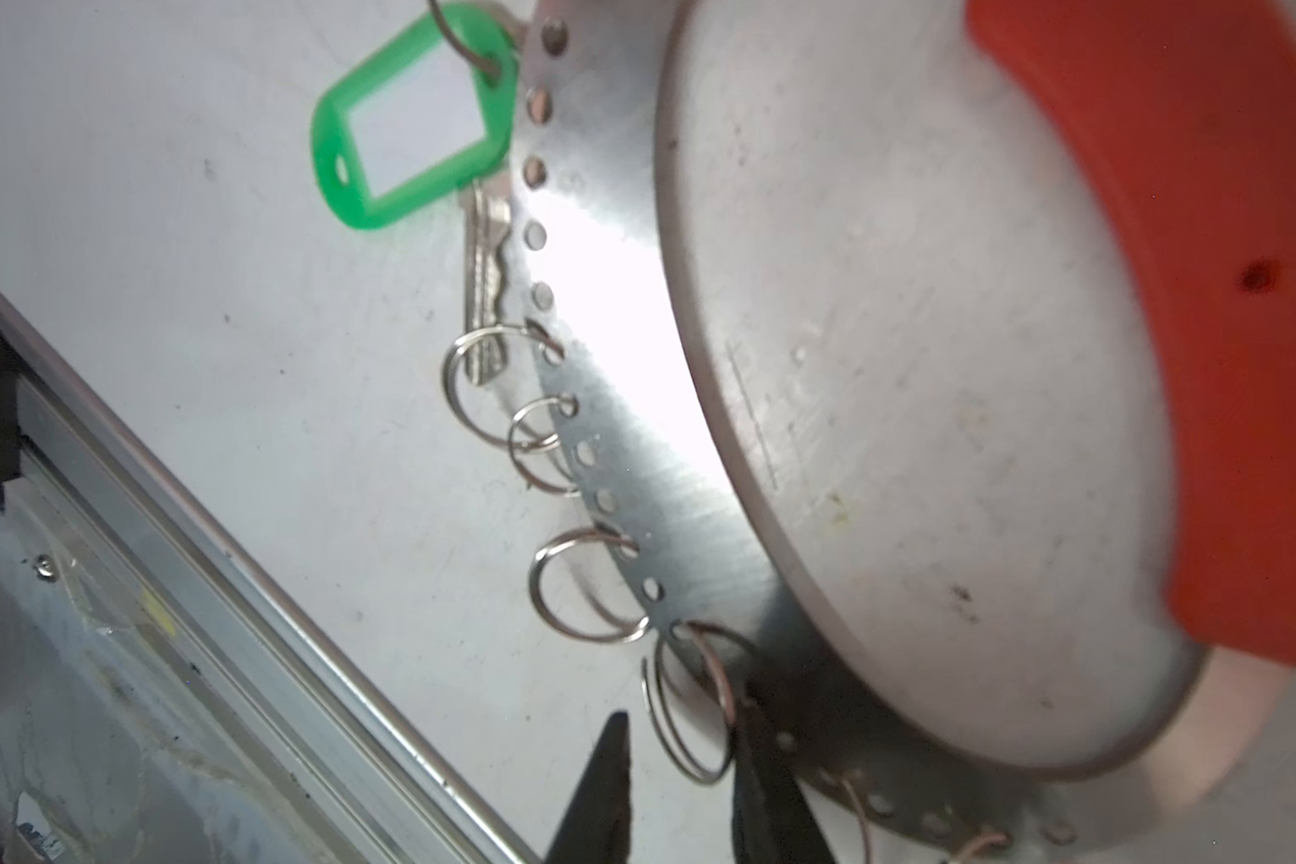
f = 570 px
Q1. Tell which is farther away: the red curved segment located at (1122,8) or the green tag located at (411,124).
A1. green tag

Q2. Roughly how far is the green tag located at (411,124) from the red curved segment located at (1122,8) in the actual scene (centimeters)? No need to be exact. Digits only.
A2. 9

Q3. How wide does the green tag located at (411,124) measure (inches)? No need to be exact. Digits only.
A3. 1

